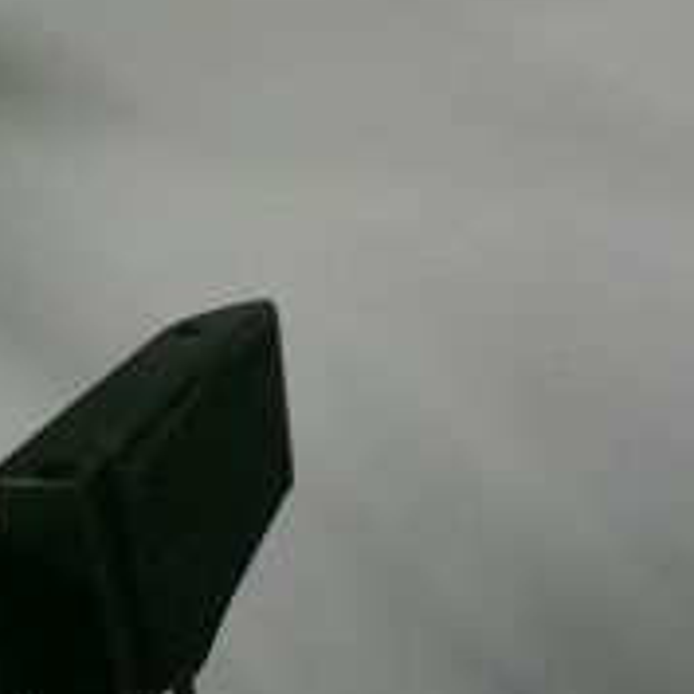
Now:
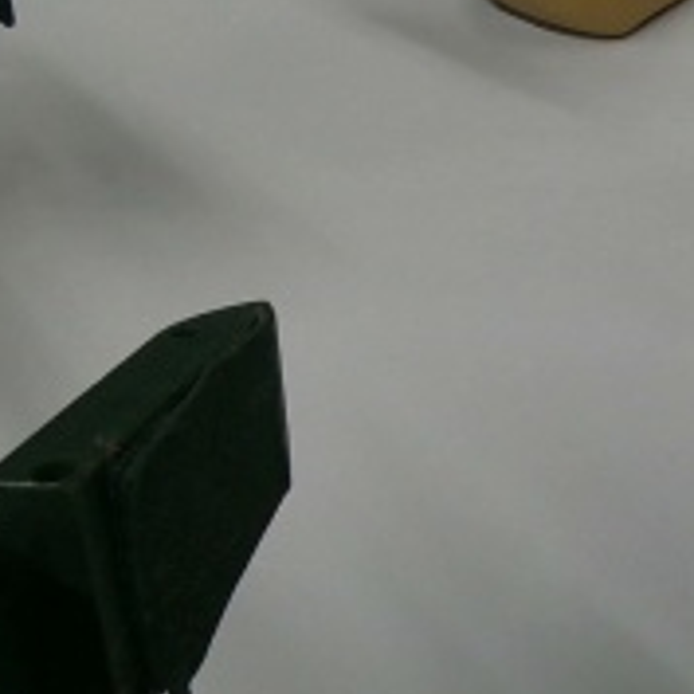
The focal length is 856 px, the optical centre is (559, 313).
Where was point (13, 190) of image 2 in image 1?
out of view
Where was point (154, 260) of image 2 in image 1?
[6, 172]
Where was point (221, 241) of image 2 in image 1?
[81, 149]
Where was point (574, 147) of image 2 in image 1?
[471, 37]
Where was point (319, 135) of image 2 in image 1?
[192, 29]
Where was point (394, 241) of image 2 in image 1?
[272, 144]
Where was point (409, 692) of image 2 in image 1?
[277, 628]
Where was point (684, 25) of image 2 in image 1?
out of view
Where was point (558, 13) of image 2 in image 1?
out of view
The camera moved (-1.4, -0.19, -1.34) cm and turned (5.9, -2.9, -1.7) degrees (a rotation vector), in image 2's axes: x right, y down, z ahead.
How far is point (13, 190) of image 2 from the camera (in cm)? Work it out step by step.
Same point in image 1: out of view, so can't triangulate
Depth ≈ 25.2 cm
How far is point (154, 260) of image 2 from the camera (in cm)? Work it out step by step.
Same point in image 1: (6, 172)
Lens distortion: small
Without the rotation = (6, 172) rotated by (-5.9, 2.9, 1.7) degrees = (75, 249)
Parallax in x = 75 − 154 = -79 px
Pixels from centre = 75 − 559 = -484 px
Depth = (focal length × move right − pixels from centre × move ahead) ÷ parallax = (856 × (-1.4) − (-484) × (-1.34)) ÷ (-79) = (-1198.4 − 648.56) ÷ (-79) = -1846.96 ÷ (-79) = 23.4 cm
